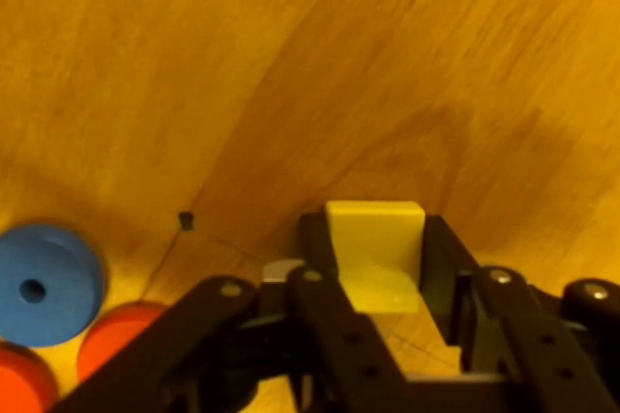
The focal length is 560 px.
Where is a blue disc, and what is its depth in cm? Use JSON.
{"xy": [39, 283], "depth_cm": 17.2}
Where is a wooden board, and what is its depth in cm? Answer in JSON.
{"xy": [100, 66], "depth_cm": 16.0}
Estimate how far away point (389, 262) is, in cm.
16.4
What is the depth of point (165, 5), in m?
0.157
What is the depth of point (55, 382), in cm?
18.2
